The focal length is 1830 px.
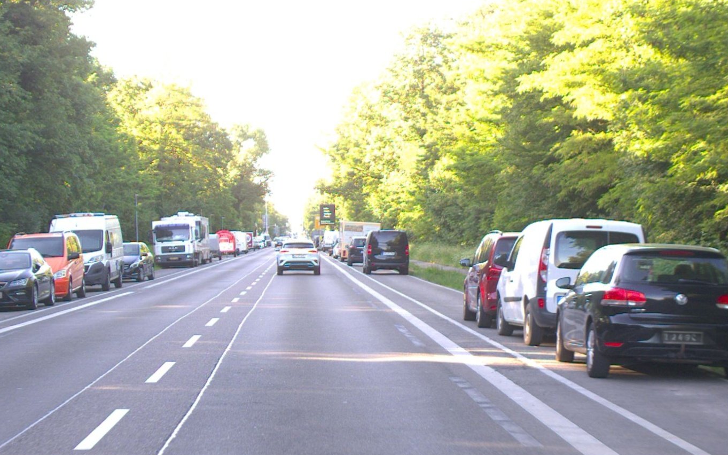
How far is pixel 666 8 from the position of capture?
147 feet

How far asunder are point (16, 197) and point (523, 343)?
50390 millimetres

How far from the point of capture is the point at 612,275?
20.7 meters

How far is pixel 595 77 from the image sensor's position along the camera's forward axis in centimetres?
5937

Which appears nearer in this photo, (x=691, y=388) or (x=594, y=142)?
(x=691, y=388)

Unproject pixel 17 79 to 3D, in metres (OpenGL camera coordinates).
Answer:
(-13.69, 5.78, -71.99)

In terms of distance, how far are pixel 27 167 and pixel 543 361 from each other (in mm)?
51185

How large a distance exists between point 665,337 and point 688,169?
25.8 metres

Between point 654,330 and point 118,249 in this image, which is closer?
point 654,330

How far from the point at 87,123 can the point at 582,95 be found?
84.2 ft

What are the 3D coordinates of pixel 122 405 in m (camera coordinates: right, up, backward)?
(-2.13, -1.55, -16.02)

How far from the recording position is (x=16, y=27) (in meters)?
73.5

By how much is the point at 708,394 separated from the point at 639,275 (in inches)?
80.8

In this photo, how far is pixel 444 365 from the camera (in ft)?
67.9

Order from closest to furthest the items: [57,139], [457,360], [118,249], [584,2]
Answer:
[457,360]
[118,249]
[584,2]
[57,139]

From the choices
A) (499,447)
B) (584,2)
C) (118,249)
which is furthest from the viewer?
(584,2)

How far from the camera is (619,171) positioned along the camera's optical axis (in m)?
59.5

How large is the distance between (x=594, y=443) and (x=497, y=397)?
139 inches

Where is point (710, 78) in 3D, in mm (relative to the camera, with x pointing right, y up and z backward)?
(7626, 3264, -40559)

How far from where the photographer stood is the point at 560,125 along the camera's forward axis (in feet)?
222

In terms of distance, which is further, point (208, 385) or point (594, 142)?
point (594, 142)

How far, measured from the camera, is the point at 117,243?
5859 centimetres

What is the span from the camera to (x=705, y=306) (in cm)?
1934
